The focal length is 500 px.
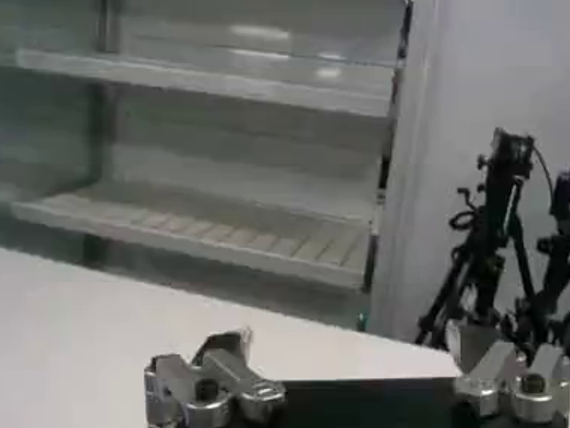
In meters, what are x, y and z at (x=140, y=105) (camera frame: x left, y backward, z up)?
(0.427, -1.561, 0.322)

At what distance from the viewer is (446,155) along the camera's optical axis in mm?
1442

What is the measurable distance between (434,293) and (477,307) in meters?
0.498

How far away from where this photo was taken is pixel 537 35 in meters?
1.340

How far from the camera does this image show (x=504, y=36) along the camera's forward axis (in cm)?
136.0

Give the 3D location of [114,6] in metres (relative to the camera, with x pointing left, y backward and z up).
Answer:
(0.491, -1.534, 0.603)

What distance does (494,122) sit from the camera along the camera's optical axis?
4.596 ft

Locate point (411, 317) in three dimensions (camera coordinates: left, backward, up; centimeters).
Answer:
(-40.4, -153.1, -32.8)

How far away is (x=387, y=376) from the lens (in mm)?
576

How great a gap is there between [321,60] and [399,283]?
0.697 meters

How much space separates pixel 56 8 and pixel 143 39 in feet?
0.816

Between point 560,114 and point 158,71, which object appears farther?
point 560,114

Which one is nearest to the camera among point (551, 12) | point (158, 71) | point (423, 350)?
point (423, 350)

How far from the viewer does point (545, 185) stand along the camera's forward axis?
138.0cm

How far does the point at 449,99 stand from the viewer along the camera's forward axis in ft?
4.665

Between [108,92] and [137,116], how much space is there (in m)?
0.108

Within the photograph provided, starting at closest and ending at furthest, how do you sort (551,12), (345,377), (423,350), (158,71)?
(345,377) < (423,350) < (158,71) < (551,12)

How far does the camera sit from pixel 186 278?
5.203 feet

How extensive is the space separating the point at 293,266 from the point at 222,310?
394mm

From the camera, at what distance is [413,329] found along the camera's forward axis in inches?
60.37

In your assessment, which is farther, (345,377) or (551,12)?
(551,12)

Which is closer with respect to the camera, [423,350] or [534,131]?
[423,350]

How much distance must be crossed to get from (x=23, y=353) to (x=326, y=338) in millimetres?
350
